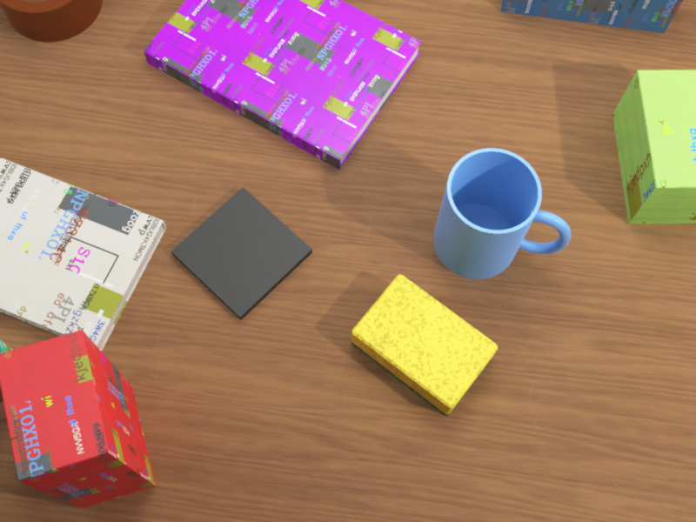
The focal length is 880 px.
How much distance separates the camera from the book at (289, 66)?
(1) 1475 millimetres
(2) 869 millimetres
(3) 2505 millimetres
(2)
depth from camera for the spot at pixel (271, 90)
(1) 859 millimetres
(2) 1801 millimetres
(1)
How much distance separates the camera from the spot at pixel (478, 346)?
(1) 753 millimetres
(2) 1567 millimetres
(1)
